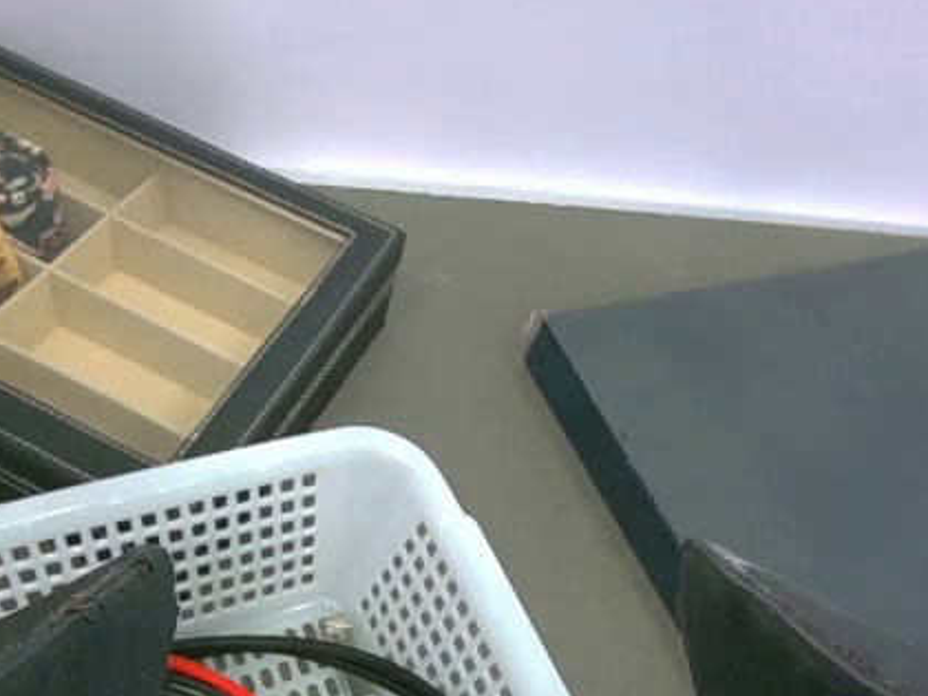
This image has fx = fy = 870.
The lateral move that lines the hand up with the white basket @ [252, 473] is 0.07 meters left.
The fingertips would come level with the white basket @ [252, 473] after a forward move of 0.15 meters.
